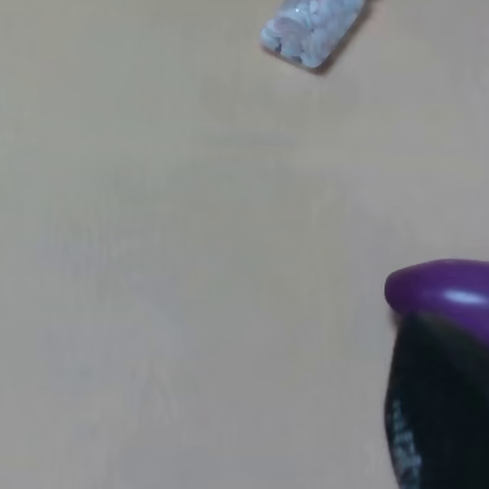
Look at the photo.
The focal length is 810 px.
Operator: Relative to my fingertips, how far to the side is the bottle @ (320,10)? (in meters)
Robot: Right 0.098m.
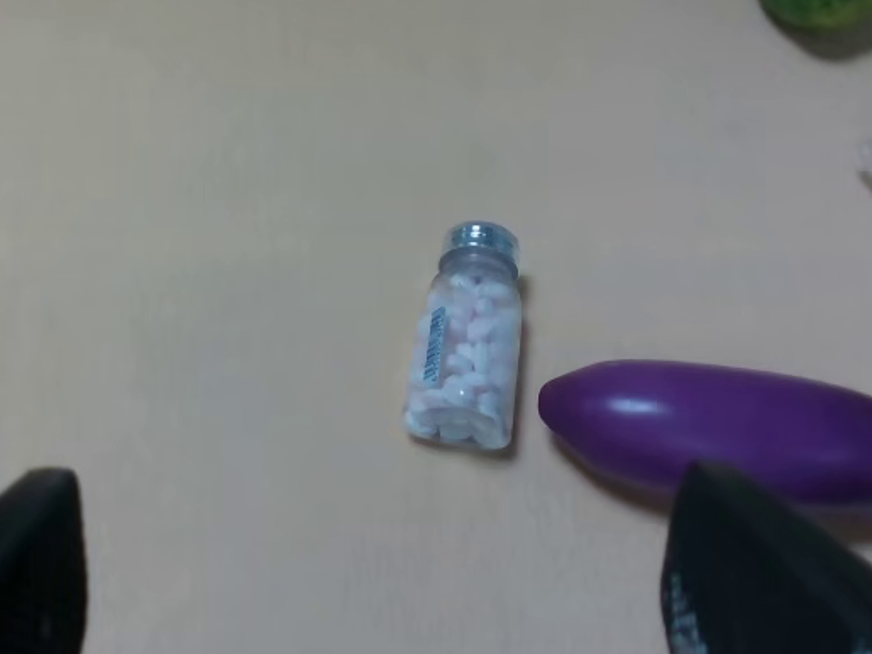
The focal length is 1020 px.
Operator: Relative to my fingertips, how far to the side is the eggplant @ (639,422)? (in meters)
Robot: Right 0.095m.
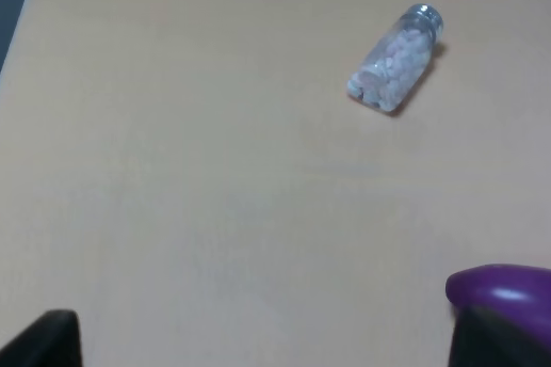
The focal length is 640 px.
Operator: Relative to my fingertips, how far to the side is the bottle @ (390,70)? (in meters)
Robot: Right 0.095m.
